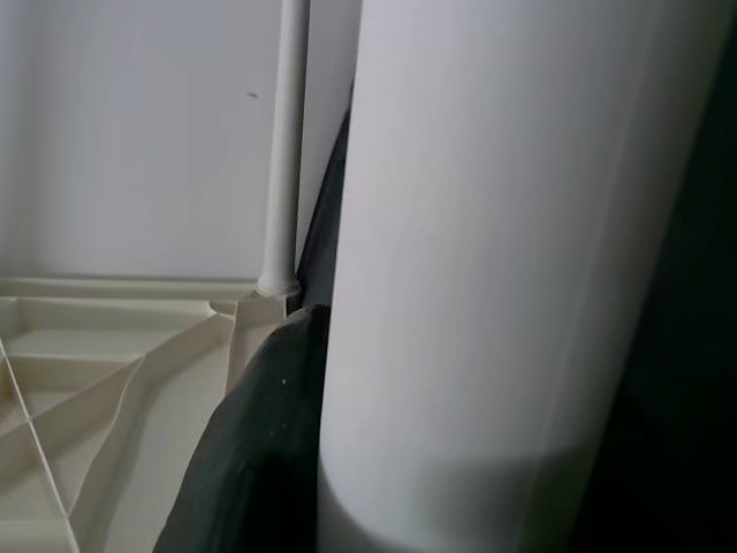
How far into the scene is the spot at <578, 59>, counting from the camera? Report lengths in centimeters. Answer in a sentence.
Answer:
The camera is 5.3 centimetres from the spot at <578, 59>.
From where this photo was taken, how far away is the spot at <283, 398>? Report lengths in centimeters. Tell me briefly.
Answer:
About 6.2 centimetres.
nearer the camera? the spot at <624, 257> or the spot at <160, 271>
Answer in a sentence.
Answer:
The spot at <624, 257> is closest.
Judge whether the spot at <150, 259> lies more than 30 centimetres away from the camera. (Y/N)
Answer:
Y
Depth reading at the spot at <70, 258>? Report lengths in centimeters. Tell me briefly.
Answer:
48.7 centimetres or so.
